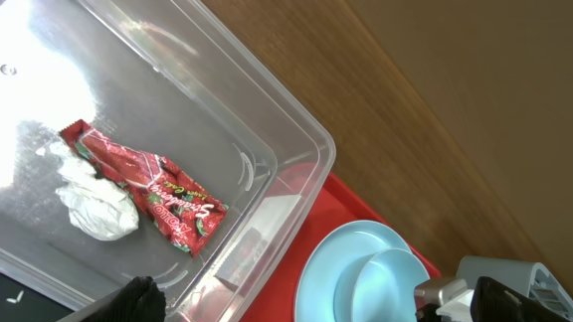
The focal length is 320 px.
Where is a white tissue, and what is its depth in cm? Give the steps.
Pixel: (103, 214)
Edges: (69, 217), (99, 178)
Size in pixels = √((99 − 69)² + (217 − 178)²) = 49 px
Real size ≈ 3.3 cm
Distance from the camera = focal length × real size ÷ size in pixels = 320 × 3.3 ÷ 49 = 21.6 cm
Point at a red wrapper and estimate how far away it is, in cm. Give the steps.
Pixel: (185, 213)
Edges: (75, 122), (210, 234)
Size in pixels = √((210 − 75)² + (234 − 122)²) = 175 px
Real size ≈ 13.5 cm
Distance from the camera = focal length × real size ÷ size in pixels = 320 × 13.5 ÷ 175 = 24.7 cm
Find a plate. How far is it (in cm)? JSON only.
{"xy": [360, 238], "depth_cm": 38.3}
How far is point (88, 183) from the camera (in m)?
0.228
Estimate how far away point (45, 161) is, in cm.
23.9
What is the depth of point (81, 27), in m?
0.266
